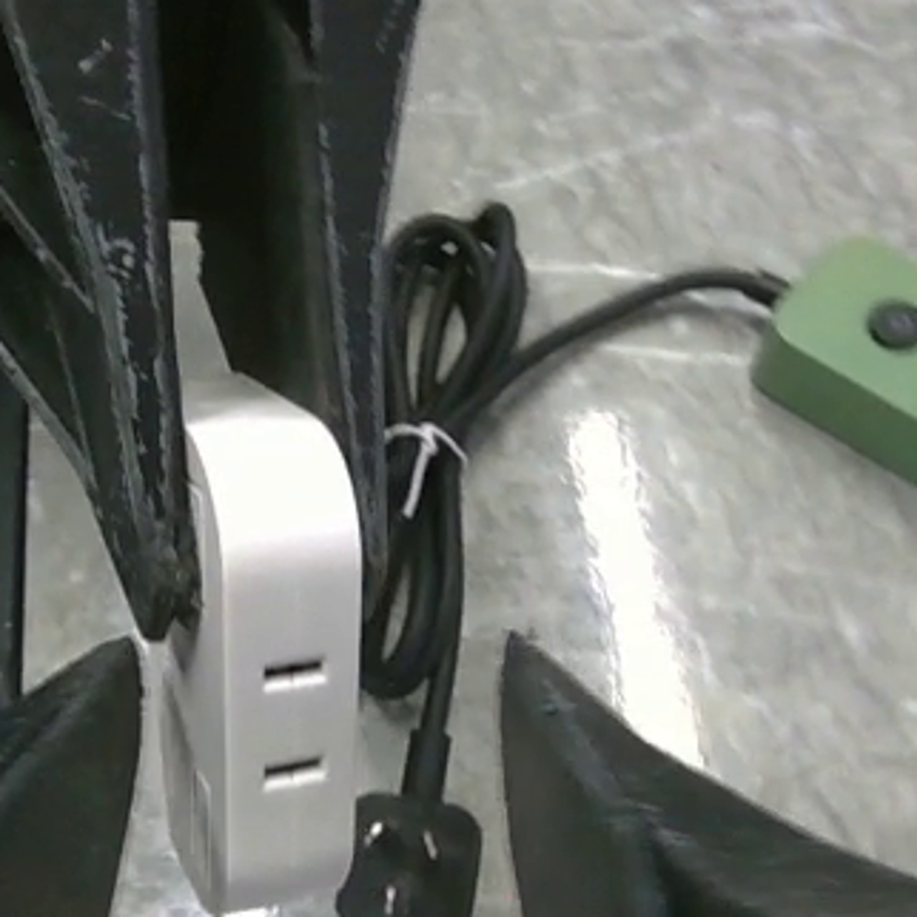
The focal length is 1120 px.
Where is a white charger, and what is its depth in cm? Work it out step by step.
Location: (260, 676)
Edge pixels: (253, 908), (270, 390)
Apparent size = √((270 − 253)² + (908 − 390)²) = 518 px
Real size ≈ 6.4 cm
Depth = focal length × real size ÷ apparent size = 1120 × 6.4 ÷ 518 = 13.8 cm
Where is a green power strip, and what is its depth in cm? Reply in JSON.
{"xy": [855, 363], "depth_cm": 31.3}
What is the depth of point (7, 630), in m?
0.343
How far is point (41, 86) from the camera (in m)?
0.117
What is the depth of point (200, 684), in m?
0.134
